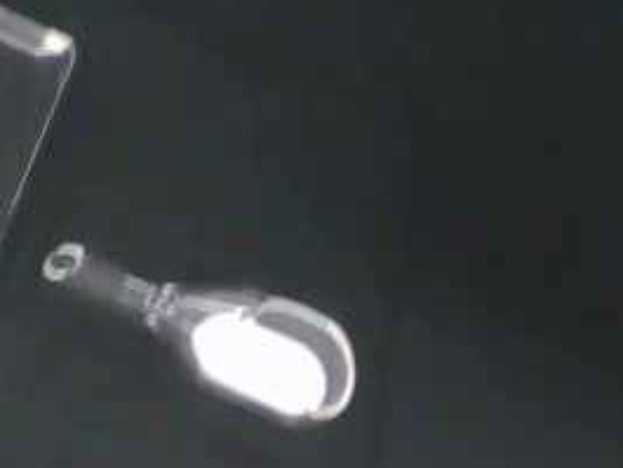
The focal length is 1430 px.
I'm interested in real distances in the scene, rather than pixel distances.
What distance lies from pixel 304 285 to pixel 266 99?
0.237ft

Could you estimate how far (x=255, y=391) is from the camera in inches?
18.48

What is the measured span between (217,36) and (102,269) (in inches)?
4.21

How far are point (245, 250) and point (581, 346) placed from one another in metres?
0.137

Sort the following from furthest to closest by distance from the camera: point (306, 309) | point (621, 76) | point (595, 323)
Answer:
point (621, 76) → point (595, 323) → point (306, 309)

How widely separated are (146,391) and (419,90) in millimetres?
172

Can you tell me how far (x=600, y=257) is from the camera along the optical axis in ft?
1.840

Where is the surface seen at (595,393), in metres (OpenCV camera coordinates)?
(0.104, 0.058, 0.533)

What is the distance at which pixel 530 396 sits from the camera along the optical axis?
519mm

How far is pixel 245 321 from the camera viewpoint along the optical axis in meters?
0.463

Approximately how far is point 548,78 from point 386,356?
15.5 cm

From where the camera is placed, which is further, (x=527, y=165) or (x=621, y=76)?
(x=621, y=76)

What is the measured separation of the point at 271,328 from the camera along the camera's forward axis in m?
0.466

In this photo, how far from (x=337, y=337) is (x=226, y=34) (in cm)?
12.4

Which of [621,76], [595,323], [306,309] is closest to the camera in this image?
[306,309]

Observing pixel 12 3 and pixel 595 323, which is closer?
pixel 12 3

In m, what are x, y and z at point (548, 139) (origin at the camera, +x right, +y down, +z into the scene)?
(0.095, -0.038, 0.574)

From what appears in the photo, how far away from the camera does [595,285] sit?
554mm

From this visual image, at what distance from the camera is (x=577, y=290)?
549 mm

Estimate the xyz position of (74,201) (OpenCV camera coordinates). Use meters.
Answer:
(-0.078, -0.011, 0.469)

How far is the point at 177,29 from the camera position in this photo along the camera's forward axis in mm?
515

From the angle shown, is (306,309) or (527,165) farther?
(527,165)

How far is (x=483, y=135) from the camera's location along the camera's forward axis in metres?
0.559
